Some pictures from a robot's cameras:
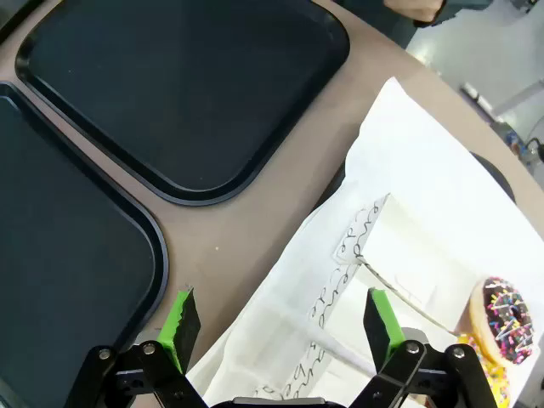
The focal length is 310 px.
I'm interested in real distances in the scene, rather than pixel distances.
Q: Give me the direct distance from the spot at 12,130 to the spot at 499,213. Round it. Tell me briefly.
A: Approximately 0.42 m.
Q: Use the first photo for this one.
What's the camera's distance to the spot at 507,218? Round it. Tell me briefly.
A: Around 0.22 m.
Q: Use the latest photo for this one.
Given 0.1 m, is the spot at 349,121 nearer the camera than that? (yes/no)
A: No.
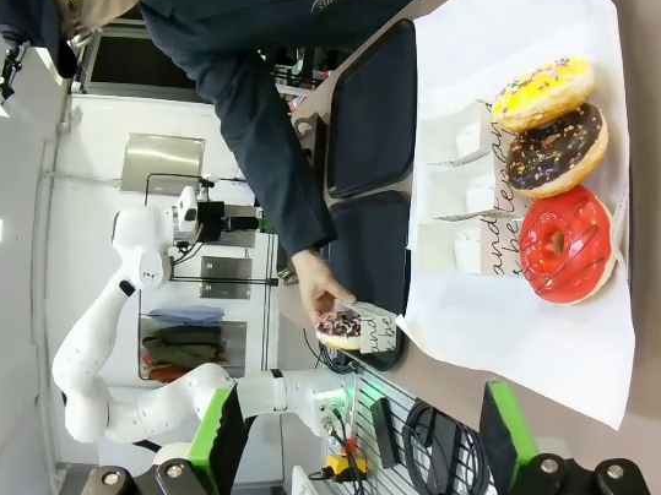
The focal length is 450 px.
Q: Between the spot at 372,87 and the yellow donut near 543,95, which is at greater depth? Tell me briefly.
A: That's the spot at 372,87.
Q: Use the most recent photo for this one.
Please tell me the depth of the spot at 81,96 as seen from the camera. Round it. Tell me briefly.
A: The depth is 3.23 m.
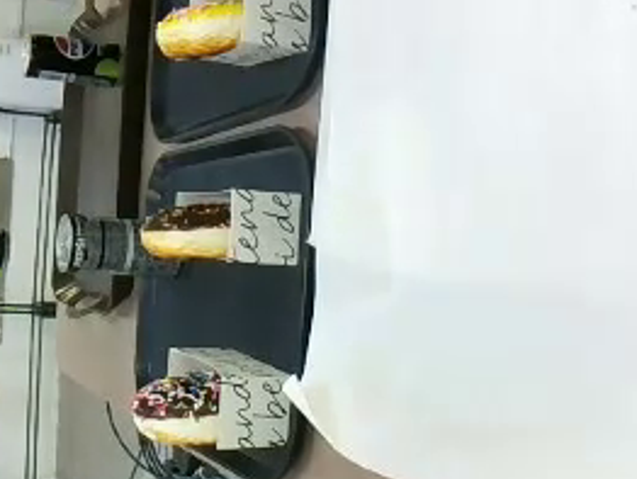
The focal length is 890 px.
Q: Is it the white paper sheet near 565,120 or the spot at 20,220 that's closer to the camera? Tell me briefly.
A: Going with the white paper sheet near 565,120.
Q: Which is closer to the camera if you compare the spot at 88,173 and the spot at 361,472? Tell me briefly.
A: I'd say the spot at 361,472.
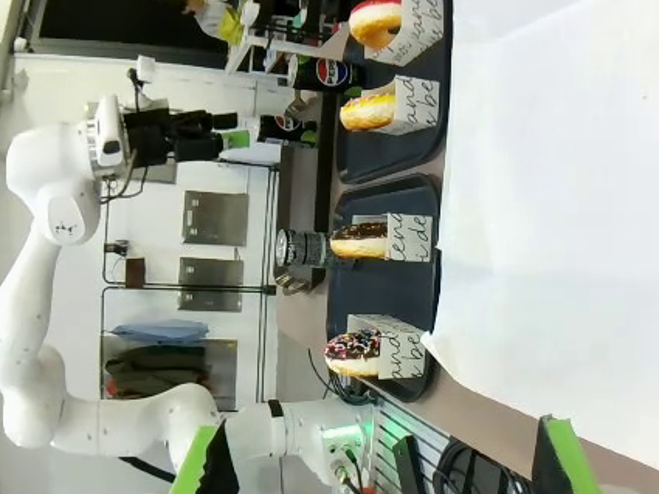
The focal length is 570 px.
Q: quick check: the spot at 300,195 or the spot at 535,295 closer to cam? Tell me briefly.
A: Going with the spot at 535,295.
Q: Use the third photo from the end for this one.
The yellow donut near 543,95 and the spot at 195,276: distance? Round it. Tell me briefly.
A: Close to 3.80 m.
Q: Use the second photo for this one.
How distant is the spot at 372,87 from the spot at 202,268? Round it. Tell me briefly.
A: ~3.42 m
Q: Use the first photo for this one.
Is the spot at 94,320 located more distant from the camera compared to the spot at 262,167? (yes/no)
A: No.
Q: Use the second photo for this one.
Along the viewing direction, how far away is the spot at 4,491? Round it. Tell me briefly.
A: Looks like 2.27 m.
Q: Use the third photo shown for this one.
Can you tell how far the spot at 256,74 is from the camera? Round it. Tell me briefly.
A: Its depth is about 0.65 m.
